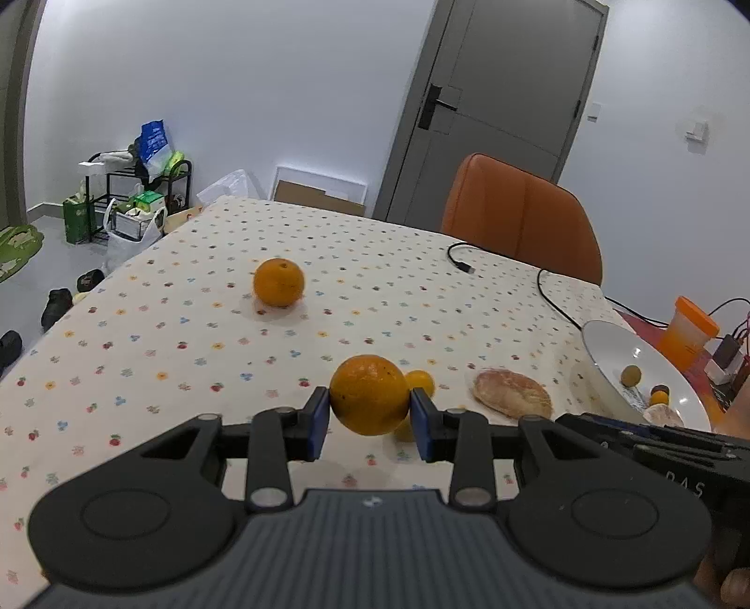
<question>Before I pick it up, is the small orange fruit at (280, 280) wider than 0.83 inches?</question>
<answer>yes</answer>
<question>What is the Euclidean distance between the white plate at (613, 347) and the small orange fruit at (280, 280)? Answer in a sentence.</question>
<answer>The real-world distance between the white plate at (613, 347) and the small orange fruit at (280, 280) is approximately 15.0 inches.</answer>
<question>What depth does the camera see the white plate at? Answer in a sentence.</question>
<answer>The white plate appears at a camera distance of 13.7 inches.</answer>
